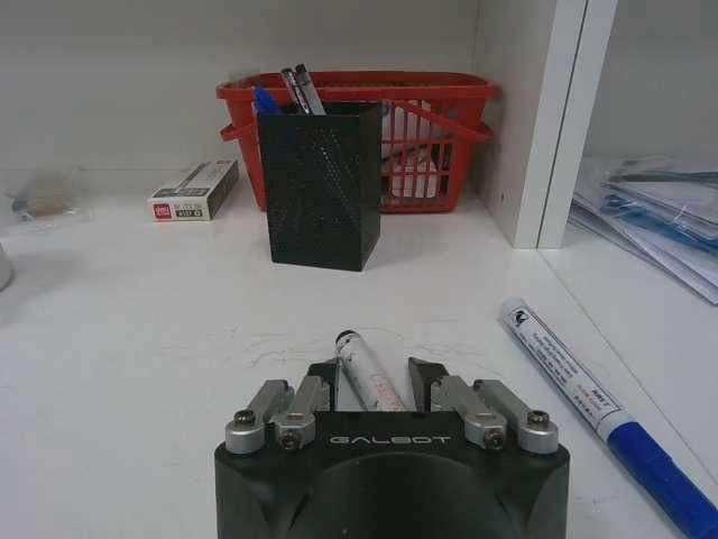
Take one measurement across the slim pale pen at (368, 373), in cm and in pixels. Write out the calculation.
Physical size ≈ 1.8 cm
Endpoints: (350, 384), (381, 366)
Size in the image = √((381 − 350)² + (384 − 366)²) = 36 px
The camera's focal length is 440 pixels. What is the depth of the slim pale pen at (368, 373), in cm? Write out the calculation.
Distance from the camera = focal length × physical size / size in the image = 440 × 1.8 / 36 = 22.0 cm
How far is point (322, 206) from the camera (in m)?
0.301
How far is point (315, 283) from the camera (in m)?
0.310
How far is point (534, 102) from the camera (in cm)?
31.3
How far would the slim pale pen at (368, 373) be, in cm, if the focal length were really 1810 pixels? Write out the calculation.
Distance from the camera = focal length × physical size / size in the image = 1810 × 1.8 / 36 = 90.5 cm
